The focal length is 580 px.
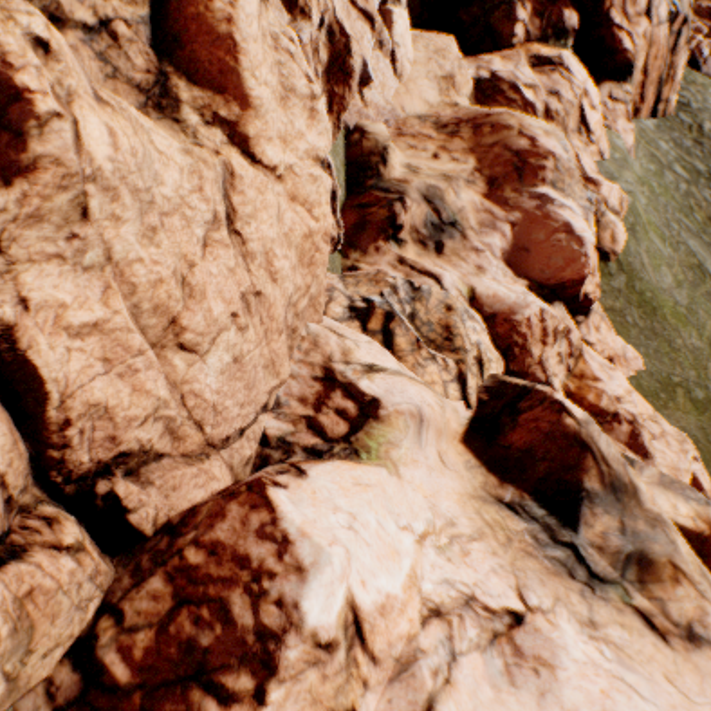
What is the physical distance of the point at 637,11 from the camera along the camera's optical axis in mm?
26121

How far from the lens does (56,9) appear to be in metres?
6.38

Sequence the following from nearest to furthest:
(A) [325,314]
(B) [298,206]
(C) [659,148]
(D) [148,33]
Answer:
(D) [148,33]
(B) [298,206]
(A) [325,314]
(C) [659,148]

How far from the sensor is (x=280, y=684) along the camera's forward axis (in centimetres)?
502

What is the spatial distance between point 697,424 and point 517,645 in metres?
13.7

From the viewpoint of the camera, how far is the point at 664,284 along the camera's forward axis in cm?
2130

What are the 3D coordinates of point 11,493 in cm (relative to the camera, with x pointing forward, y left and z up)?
(545, 342, -138)

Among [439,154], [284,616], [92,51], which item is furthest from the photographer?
[439,154]

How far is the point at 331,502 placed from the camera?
6.88 metres

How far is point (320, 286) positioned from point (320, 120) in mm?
2636

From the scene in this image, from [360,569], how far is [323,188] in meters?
6.16

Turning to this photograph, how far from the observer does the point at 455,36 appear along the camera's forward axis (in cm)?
2523

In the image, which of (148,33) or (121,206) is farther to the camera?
(148,33)

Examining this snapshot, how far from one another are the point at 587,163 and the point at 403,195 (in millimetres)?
11465

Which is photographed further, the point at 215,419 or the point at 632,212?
the point at 632,212

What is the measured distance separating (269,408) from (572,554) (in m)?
5.21

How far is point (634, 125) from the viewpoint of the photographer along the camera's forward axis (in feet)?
91.8

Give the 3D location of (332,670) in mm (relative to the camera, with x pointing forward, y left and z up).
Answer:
(5353, 230, -2988)

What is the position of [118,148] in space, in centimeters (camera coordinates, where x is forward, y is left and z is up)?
(612, 257, 221)

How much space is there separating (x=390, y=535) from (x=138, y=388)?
3509 millimetres

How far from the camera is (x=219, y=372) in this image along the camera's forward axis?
7709 millimetres

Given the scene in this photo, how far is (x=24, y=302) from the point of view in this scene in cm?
551

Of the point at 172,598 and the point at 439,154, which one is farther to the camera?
the point at 439,154
